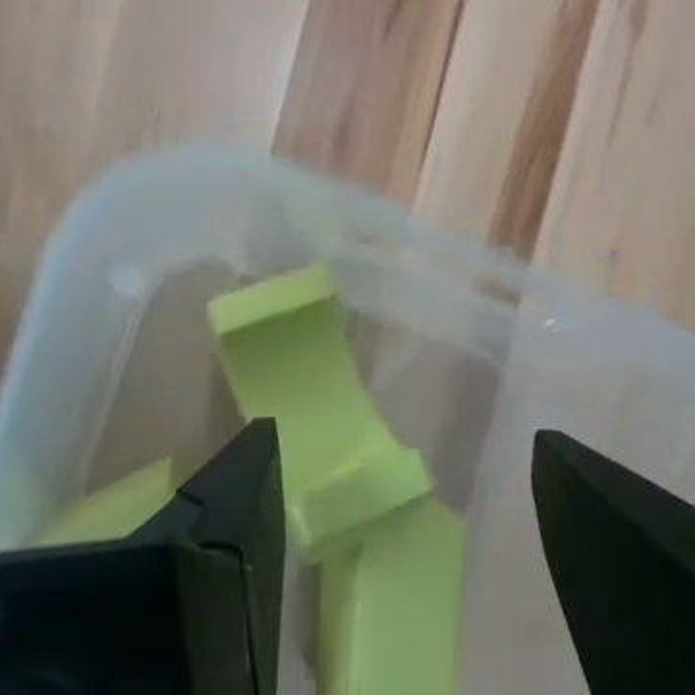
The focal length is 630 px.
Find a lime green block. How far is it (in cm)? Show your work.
Pixel: (389, 582)
Endpoints: (321, 597), (460, 597)
Size in the image = 460 − 321 = 139 px
Real size ≈ 3.7 cm
Depth = focal length × real size / size in the image = 630 × 3.7 / 139 = 16.8 cm
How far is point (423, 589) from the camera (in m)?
0.161
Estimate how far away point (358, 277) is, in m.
0.184
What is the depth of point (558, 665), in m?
0.224
